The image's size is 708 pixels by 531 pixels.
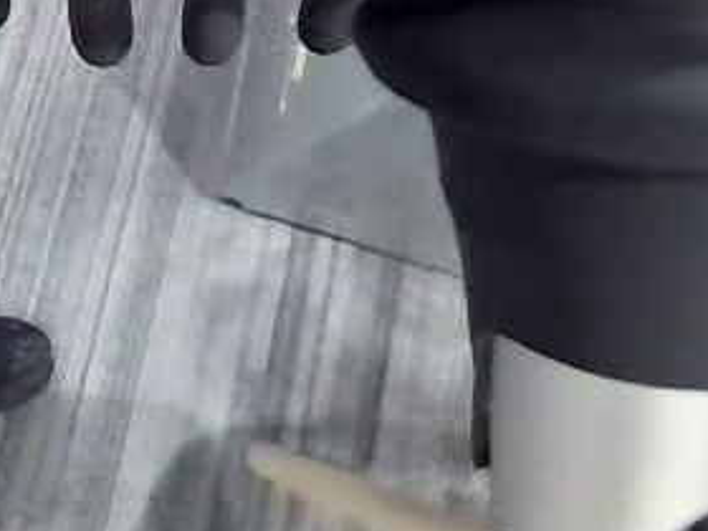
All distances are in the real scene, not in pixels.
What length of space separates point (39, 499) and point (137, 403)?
0.090 m

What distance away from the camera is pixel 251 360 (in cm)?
60.4

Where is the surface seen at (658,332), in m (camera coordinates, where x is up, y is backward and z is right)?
(-0.006, -0.079, 0.029)

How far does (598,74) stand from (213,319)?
55.1 cm

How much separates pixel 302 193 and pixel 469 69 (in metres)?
0.490

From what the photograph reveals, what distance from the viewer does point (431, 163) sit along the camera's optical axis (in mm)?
456

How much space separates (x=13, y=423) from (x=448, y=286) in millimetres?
369

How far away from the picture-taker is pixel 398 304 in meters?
0.666

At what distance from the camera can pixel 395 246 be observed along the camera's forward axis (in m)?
0.640

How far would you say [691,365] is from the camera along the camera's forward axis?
0.081m

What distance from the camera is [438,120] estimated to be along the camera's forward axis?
77 millimetres

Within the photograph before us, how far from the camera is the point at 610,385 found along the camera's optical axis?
8.6cm

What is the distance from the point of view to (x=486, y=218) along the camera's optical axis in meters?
0.080

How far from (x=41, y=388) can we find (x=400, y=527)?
0.853 ft

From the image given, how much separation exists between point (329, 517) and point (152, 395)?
0.554 feet

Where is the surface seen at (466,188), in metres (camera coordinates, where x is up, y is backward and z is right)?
(0.008, -0.080, 0.011)

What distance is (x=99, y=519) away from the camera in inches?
21.57

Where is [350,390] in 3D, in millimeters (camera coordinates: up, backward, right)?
(-99, -640, -6)
